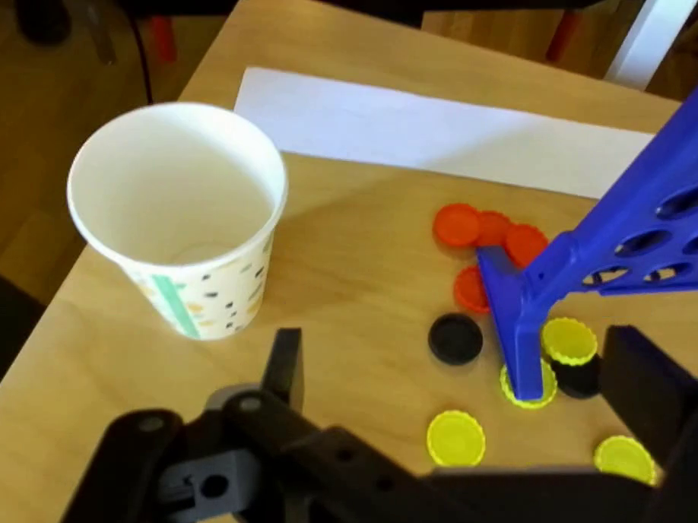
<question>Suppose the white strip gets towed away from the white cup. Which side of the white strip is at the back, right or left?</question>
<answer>left</answer>
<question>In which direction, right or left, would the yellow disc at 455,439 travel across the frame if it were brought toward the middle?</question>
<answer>left</answer>
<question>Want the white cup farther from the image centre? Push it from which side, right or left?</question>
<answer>right</answer>
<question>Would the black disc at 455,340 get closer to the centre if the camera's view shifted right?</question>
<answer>yes</answer>
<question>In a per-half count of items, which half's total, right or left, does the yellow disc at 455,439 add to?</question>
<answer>right</answer>
